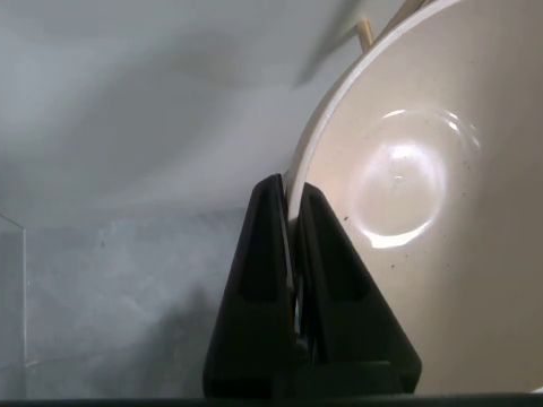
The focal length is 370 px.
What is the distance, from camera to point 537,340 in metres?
0.146

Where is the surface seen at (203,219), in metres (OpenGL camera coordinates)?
(-0.139, -0.033, -0.742)

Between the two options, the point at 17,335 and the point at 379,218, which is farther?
the point at 17,335

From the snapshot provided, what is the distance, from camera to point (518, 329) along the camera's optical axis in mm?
152

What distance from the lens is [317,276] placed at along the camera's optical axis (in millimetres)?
81

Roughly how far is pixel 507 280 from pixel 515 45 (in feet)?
0.319

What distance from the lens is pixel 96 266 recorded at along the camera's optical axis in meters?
0.660

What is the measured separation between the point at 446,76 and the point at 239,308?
0.402 ft

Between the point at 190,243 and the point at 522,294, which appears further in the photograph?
the point at 190,243

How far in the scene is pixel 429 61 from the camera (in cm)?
13.4

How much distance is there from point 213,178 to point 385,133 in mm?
355

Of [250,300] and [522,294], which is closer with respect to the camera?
[250,300]

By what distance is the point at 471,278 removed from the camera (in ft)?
0.554

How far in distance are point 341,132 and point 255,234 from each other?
6.6cm

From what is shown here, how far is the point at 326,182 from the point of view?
0.473ft

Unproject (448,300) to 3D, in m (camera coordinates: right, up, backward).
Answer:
(0.080, -0.044, -0.167)

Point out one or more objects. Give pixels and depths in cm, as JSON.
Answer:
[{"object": "bowl", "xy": [465, 193], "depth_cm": 17.1}]

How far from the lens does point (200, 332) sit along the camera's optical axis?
0.697 m
